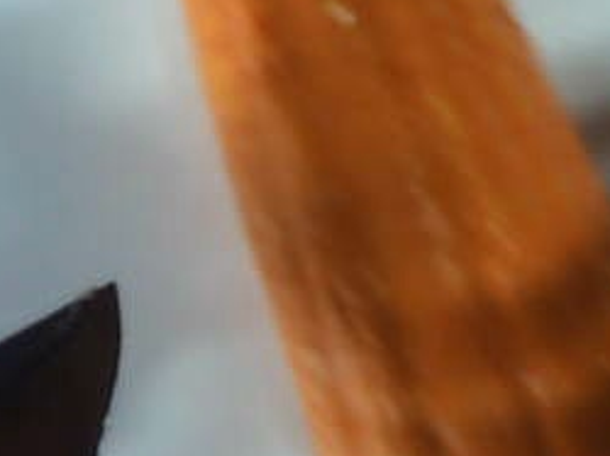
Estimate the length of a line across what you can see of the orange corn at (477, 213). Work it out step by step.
Real size ≈ 4.4 cm
Endpoints: (270, 289), (593, 171)
Apparent size = √((593 − 270)² + (289 − 171)²) = 344 px
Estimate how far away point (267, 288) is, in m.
0.136
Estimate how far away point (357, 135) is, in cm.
12.6
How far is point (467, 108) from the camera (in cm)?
13.1
